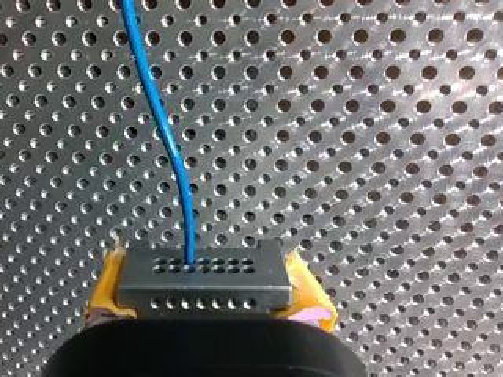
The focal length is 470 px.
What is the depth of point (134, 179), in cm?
33.3
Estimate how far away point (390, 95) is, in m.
0.28
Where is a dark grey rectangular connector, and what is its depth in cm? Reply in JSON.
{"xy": [234, 285], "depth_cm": 11.8}
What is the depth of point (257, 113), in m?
0.30
